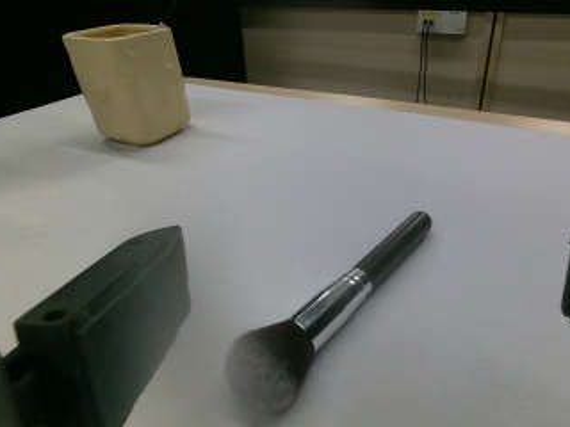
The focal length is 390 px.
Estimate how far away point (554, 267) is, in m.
0.237
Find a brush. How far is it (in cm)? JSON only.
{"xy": [335, 303], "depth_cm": 19.9}
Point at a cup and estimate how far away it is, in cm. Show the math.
Pixel: (130, 82)
Edge pixels: (84, 95), (180, 71)
Apparent size = sqrt((180 - 84)**2 + (95 - 71)**2) = 99 px
Real size ~ 9.8 cm
Distance = focal length * real size / apparent size = 390 * 9.8 / 99 = 38.6 cm
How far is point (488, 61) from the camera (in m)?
1.383
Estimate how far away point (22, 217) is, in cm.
30.3
